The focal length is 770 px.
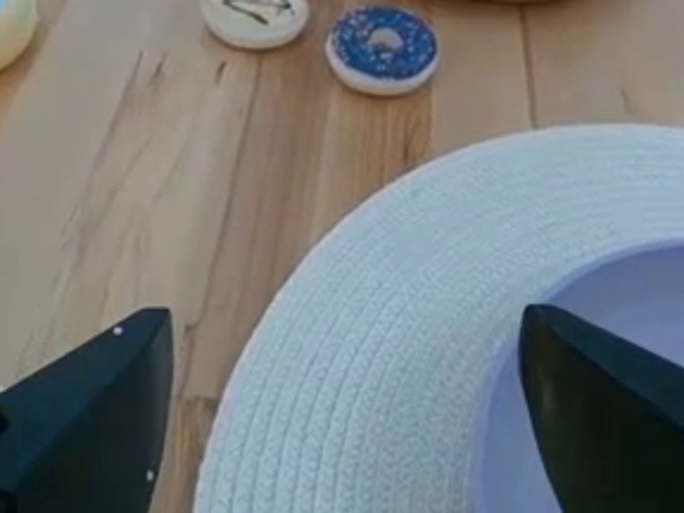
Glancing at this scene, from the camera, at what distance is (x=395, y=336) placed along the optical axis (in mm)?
255

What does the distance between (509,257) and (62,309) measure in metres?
0.156

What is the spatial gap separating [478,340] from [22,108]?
0.200 metres

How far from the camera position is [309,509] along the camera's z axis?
217mm

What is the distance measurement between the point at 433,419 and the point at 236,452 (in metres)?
0.060

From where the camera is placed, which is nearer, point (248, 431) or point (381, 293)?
point (248, 431)

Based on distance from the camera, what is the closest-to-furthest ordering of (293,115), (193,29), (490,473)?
(490,473), (293,115), (193,29)

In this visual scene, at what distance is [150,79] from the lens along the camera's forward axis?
1.054 ft

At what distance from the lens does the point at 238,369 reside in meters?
0.241

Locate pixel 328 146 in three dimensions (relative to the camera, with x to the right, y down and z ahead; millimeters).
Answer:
(-6, -45, 310)

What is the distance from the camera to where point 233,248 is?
272 mm

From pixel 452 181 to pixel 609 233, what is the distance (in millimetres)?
61

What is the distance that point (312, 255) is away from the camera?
0.272 m

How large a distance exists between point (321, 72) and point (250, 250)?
0.105 m

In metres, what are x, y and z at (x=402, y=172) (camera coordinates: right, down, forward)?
(0.023, -0.033, 0.305)

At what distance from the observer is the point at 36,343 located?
0.240 m

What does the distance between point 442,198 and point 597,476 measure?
21.3 cm

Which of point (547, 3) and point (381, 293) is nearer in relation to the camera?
point (381, 293)

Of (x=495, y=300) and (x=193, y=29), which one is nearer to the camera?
(x=495, y=300)

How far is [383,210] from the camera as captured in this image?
28.9 cm

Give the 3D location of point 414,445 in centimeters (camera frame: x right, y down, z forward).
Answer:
(2.1, 5.6, 23.3)

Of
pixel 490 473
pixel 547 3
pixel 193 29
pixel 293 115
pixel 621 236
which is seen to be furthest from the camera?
pixel 547 3

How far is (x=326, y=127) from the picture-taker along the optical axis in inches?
12.46
